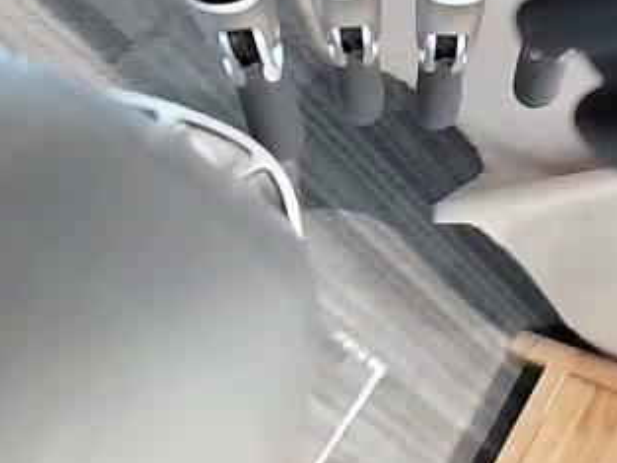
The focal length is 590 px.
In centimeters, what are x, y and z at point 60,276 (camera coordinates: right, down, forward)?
(-6.0, 1.0, 15.9)

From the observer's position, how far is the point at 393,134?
2.341 ft

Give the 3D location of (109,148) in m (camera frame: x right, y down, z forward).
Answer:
(-0.056, -0.024, 0.178)

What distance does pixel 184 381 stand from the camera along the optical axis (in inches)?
6.34

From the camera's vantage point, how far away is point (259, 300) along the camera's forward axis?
18.3cm

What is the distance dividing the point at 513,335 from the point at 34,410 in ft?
2.566

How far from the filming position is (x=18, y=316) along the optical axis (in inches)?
5.95

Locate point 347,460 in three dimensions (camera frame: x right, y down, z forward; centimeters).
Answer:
(5.3, 28.0, 77.9)

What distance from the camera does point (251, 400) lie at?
171 mm

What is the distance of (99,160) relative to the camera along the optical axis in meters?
0.176

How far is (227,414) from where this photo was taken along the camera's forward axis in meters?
0.166

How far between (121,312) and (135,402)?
0.072ft

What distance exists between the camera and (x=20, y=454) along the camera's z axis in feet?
0.460

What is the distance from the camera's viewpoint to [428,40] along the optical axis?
0.139m
